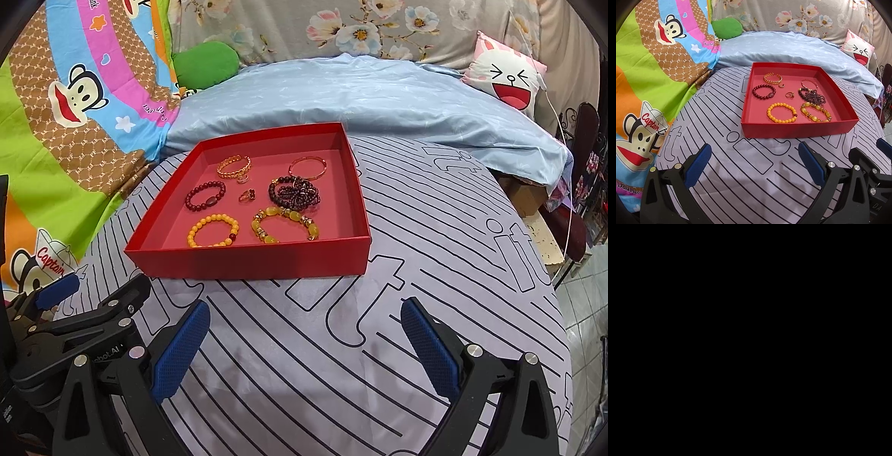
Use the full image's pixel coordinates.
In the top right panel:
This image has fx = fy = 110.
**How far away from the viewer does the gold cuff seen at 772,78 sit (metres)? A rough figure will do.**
About 0.33 metres.

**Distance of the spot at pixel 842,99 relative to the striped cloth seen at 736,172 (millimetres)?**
287 millimetres

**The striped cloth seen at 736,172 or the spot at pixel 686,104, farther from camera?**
The spot at pixel 686,104 is the more distant one.

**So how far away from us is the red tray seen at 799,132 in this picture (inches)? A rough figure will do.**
Estimated at 7 inches.

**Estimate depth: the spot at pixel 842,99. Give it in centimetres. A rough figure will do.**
20 centimetres or so.

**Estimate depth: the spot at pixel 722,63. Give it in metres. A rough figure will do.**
Maybe 0.46 metres.

